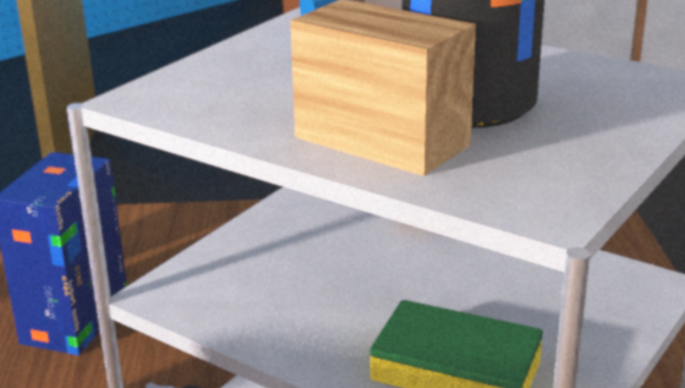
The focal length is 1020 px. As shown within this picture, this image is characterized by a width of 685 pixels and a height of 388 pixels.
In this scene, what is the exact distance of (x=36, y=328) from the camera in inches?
35.64

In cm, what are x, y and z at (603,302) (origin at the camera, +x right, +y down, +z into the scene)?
(17.3, 7.2, 69.0)

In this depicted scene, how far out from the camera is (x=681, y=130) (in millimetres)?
580

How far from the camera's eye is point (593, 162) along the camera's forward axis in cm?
54.6

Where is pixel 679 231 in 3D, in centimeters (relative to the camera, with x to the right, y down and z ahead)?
(78.5, 8.8, 244.0)

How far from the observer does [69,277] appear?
0.87 metres

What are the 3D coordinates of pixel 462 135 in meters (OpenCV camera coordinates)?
(0.065, -0.032, 0.558)

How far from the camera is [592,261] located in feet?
2.42

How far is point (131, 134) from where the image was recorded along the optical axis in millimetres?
609

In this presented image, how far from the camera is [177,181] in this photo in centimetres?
271.5

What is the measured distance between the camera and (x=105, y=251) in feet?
3.05

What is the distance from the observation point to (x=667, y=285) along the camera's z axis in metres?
0.71
